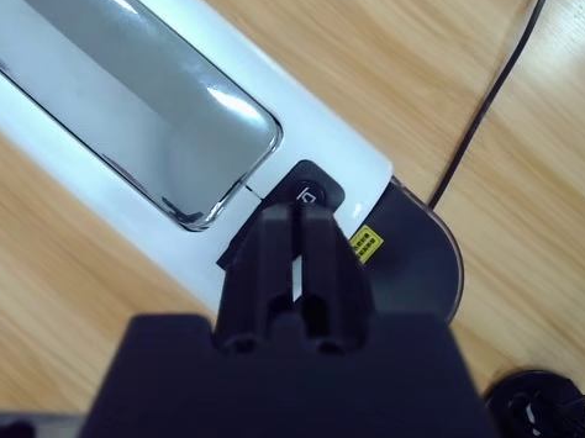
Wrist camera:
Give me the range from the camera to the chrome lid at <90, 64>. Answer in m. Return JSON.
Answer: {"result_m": 0.125}
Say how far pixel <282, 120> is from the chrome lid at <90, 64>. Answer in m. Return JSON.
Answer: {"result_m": 0.068}
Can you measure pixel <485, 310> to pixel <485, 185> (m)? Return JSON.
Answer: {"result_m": 0.117}
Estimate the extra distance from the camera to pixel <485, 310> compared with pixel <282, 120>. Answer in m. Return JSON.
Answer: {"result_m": 0.215}
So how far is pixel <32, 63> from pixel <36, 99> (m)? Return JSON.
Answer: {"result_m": 0.012}
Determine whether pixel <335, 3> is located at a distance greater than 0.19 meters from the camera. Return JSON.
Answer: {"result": true}
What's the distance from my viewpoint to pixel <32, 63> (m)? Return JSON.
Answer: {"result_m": 0.125}
